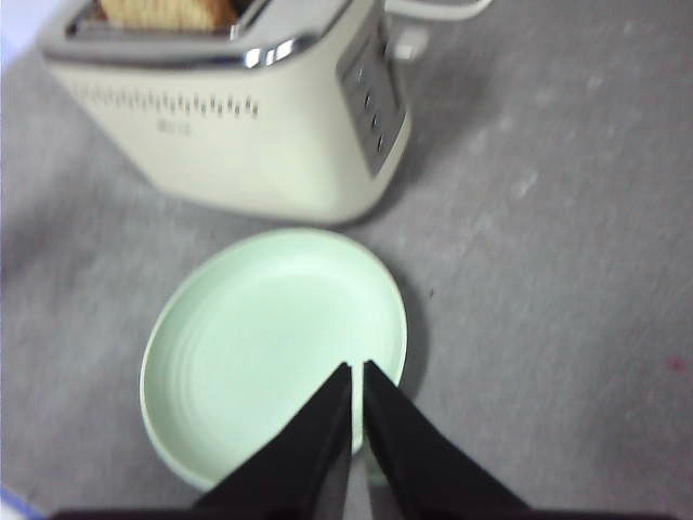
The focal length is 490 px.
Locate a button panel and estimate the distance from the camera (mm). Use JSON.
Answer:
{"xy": [374, 103], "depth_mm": 353}

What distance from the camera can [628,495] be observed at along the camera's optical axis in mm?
273

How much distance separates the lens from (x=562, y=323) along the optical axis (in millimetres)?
334

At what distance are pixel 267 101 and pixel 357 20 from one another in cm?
7.8

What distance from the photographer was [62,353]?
1.391ft

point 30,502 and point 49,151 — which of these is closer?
point 30,502

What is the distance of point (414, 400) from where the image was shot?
331 mm

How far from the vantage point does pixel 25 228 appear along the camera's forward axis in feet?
1.742

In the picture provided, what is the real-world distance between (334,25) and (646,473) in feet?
1.028

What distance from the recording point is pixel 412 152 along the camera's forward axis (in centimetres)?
45.4

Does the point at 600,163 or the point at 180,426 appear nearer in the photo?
the point at 180,426

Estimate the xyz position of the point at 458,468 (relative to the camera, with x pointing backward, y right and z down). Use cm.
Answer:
(-7.5, 1.6, 3.2)

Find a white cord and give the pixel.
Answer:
(433, 12)

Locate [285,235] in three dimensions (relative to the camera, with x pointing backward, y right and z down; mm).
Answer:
(-402, -58, -19)

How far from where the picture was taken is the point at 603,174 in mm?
390

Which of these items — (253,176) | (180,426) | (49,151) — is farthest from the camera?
(49,151)

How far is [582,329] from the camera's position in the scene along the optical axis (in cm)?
32.9

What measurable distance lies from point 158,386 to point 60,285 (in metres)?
0.188

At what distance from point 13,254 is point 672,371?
0.596 m
